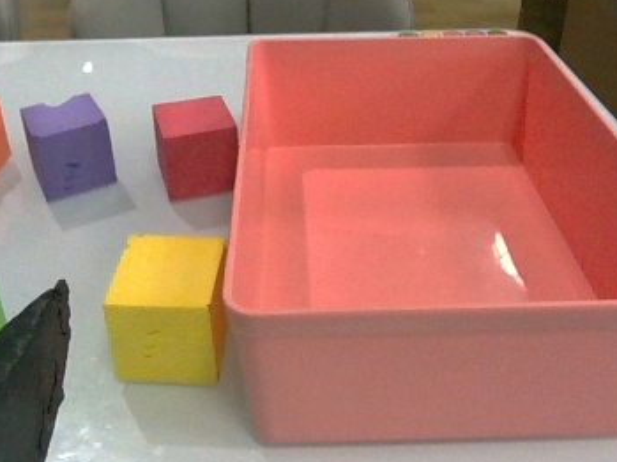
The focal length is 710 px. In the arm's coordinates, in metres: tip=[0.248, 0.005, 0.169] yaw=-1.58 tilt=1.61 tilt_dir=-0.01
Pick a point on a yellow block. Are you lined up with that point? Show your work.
Yellow block: pixel (168, 307)
Where the gripper would land if lowered straight down: below the picture
Gap right in the picture: about -0.072 m
Gap up in the picture: about 0.216 m
Picture right, in the arm's axes = (cos(yaw), sin(yaw)) = (cos(-1.58), sin(-1.58)) = (-0.009, -1.000)
Picture up, in the arm's axes = (-sin(yaw), cos(yaw)) = (1.000, -0.009)
Move = gap right * picture right + gap up * picture up = -0.072 * (-0.009, -1.000) + 0.216 * (1.000, -0.009) = (0.217, 0.070) m
New position = tip + move = (0.248, 0.005) + (0.217, 0.070) = (0.465, 0.075) m
Distance to move = sqrt(0.217^2 + 0.070^2) = 0.228 m
Lined up (within 0.02 m)? 0.228 >= 0.02, so no
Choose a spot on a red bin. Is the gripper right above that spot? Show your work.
Red bin: pixel (451, 377)
Where the gripper would land if lowered straight down: below the picture
Gap right in the picture: about 0.071 m
Gap up in the picture: about 0.173 m
Picture right, in the arm's axes = (cos(yaw), sin(yaw)) = (cos(-1.58), sin(-1.58)) = (-0.009, -1.000)
Picture up, in the arm's axes = (-sin(yaw), cos(yaw)) = (1.000, -0.009)
Move = gap right * picture right + gap up * picture up = 0.071 * (-0.009, -1.000) + 0.173 * (1.000, -0.009) = (0.172, -0.073) m
New position = tip + move = (0.248, 0.005) + (0.172, -0.073) = (0.420, -0.068) m
Distance to move = sqrt(0.172^2 + (-0.073)^2) = 0.187 m
Lined up (within 0.02 m)? 0.187 >= 0.02, so no
